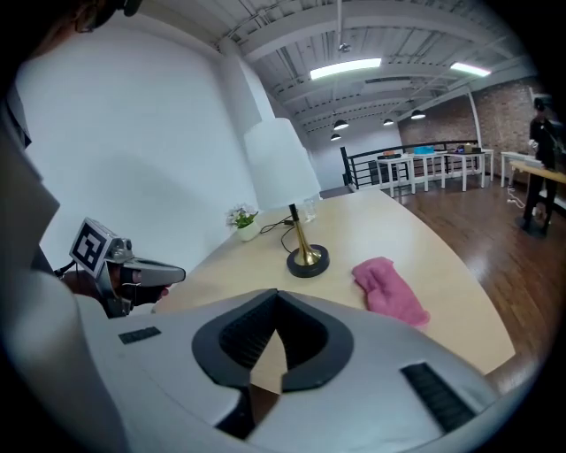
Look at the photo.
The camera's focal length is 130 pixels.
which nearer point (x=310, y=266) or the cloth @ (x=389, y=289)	The cloth @ (x=389, y=289).
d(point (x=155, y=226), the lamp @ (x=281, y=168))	63.5 centimeters.
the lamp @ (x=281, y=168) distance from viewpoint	24.1 centimeters.
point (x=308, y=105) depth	350.3 centimeters.
